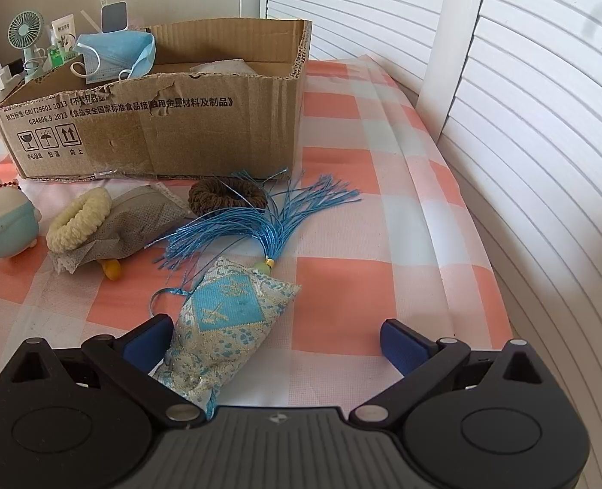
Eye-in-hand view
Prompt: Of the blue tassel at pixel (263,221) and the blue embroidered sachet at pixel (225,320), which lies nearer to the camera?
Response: The blue embroidered sachet

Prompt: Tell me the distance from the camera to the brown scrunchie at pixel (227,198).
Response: 0.176 m

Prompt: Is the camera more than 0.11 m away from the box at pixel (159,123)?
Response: Yes

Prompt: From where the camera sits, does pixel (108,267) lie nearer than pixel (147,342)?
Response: No

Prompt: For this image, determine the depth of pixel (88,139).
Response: 0.184 m

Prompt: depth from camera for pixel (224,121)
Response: 0.179 m

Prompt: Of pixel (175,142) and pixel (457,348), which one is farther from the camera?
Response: Pixel (175,142)

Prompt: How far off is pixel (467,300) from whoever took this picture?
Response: 0.168 m

